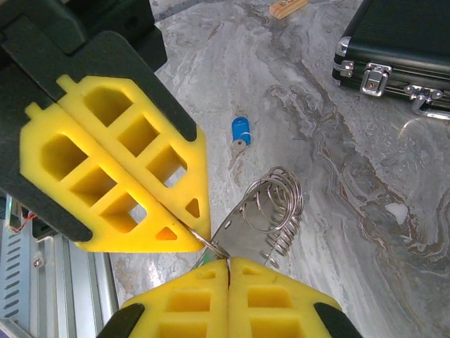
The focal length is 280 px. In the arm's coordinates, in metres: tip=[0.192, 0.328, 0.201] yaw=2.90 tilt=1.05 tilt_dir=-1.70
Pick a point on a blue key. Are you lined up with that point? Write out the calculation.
Blue key: pixel (240, 124)
Going straight down, the gripper lands at: (269, 323)
Error right in the image ≈ -0.014 m
Error up in the image ≈ 0.225 m
Image right, in the arm's axes = (cos(yaw), sin(yaw)) = (cos(2.90), sin(2.90)) = (-0.971, 0.239)
Image up, in the arm's axes = (-sin(yaw), cos(yaw)) = (-0.239, -0.971)
Move = error right * image right + error up * image up = -0.014 * (-0.971, 0.239) + 0.225 * (-0.239, -0.971) = (-0.040, -0.222) m
Goal = tip + move = (0.192, 0.328) + (-0.040, -0.222) = (0.152, 0.106) m
Length of the move = sqrt((-0.040)^2 + (-0.222)^2) = 0.226 m
Lined up (within 0.02 m)? 0.226 >= 0.02, so no
